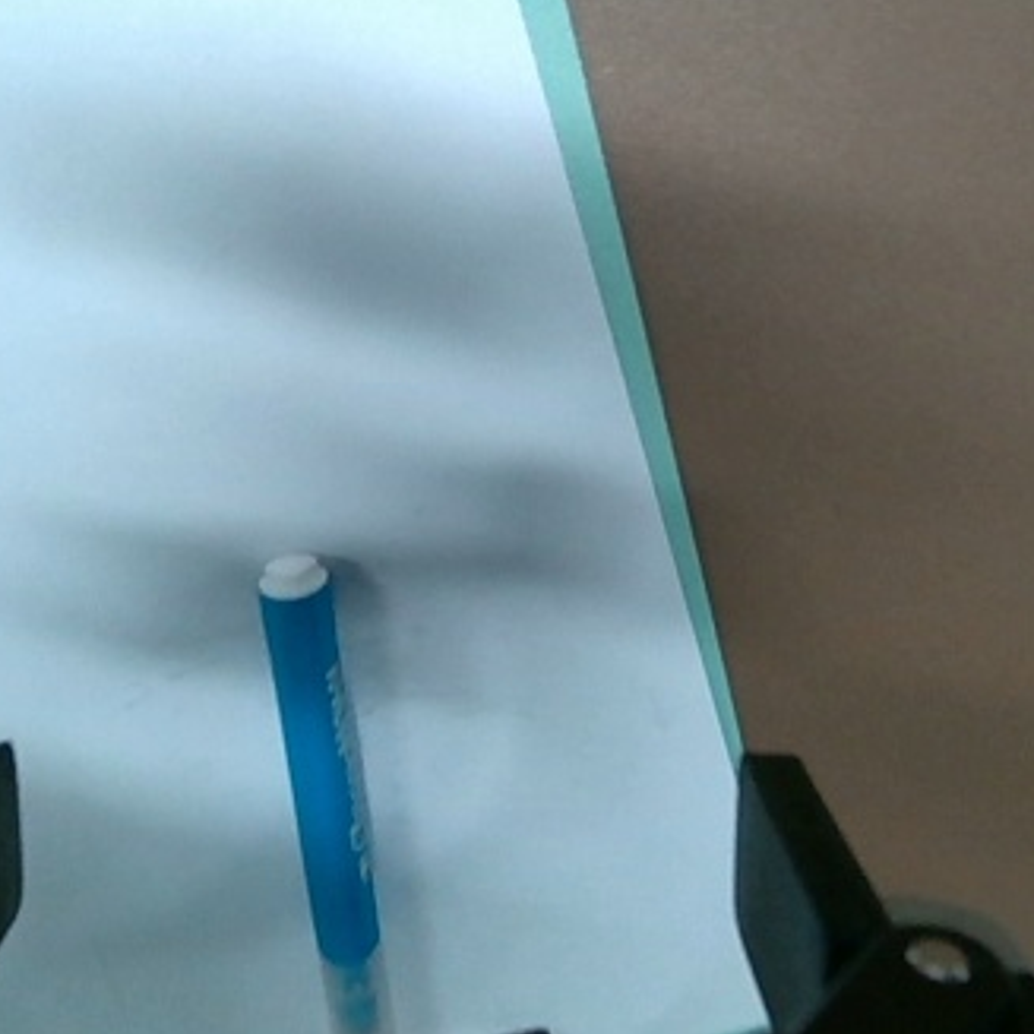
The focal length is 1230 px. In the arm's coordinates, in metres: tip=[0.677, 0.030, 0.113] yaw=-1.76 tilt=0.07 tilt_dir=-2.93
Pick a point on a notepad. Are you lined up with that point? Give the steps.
Notepad: pixel (58, 267)
Spot straight below the gripper: (404, 513)
Offset right in the image ≈ -0.073 m
Offset up in the image ≈ 0.057 m
Image right, in the arm's axes = (cos(yaw), sin(yaw)) = (cos(-1.76), sin(-1.76)) = (-0.188, -0.982)
Image up, in the arm's axes = (-sin(yaw), cos(yaw)) = (0.982, -0.188)
Move = offset right × image right + offset up × image up = -0.073 × (-0.188, -0.982) + 0.057 × (0.982, -0.188) = (0.070, 0.061) m
New position = tip + move = (0.677, 0.030) + (0.070, 0.061) = (0.747, 0.091) m
Length of the move = √(0.070² + 0.061²) = 0.093 m
Lined up (within 0.02 m)? 0.093 ≥ 0.02, so no
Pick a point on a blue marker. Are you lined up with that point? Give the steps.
Blue marker: pixel (295, 599)
Spot straight below the gripper: (404, 513)
Offset right in the image ≈ -0.024 m
Offset up in the image ≈ -0.015 m
Image right, in the arm's axes = (cos(yaw), sin(yaw)) = (cos(-1.76), sin(-1.76)) = (-0.188, -0.982)
Image up, in the arm's axes = (-sin(yaw), cos(yaw)) = (0.982, -0.188)
Move = offset right × image right + offset up × image up = -0.024 × (-0.188, -0.982) + (-0.015) × (0.982, -0.188) = (-0.010, 0.026) m
New position = tip + move = (0.677, 0.030) + (-0.010, 0.026) = (0.667, 0.056) m
Length of the move = √((-0.010)² + 0.026²) = 0.028 m
Lined up (within 0.02 m)? 0.028 ≥ 0.02, so no
